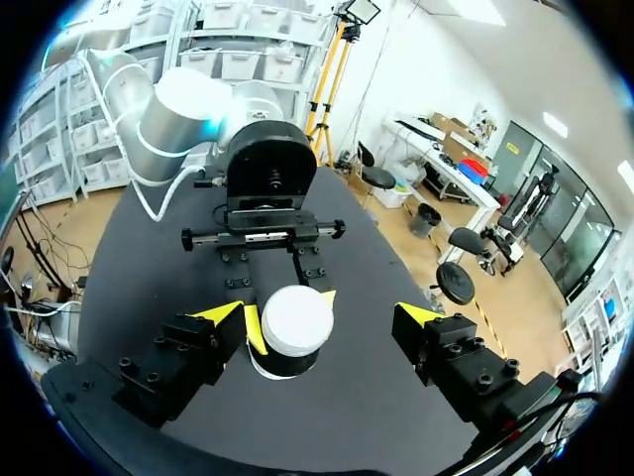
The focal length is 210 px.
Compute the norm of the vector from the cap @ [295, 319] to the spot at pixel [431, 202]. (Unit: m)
3.14 m
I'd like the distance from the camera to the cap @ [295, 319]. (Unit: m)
0.11 m
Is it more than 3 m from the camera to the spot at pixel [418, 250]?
no
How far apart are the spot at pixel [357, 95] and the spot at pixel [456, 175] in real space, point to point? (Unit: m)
1.40 m
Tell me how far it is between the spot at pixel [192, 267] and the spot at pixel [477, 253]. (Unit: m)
1.48 m
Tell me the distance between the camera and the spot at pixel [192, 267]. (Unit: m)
0.31 m
